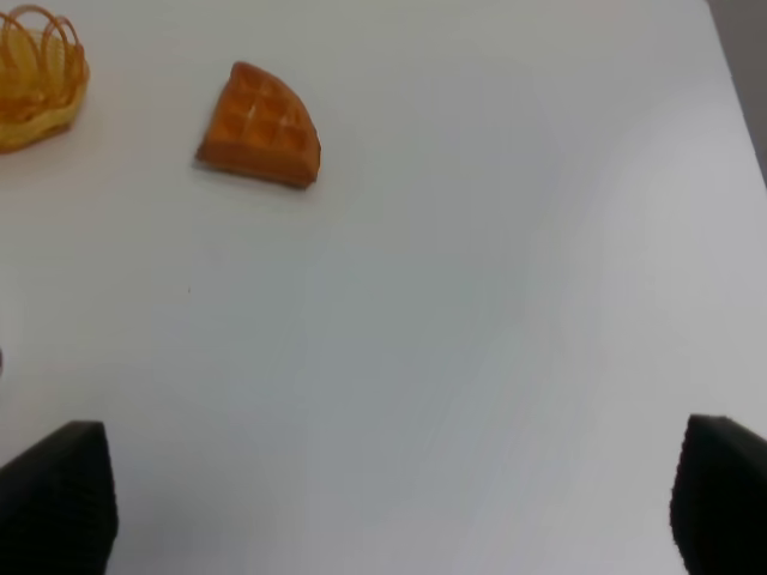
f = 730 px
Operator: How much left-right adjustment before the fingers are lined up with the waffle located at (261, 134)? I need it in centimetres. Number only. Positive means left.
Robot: 7.4
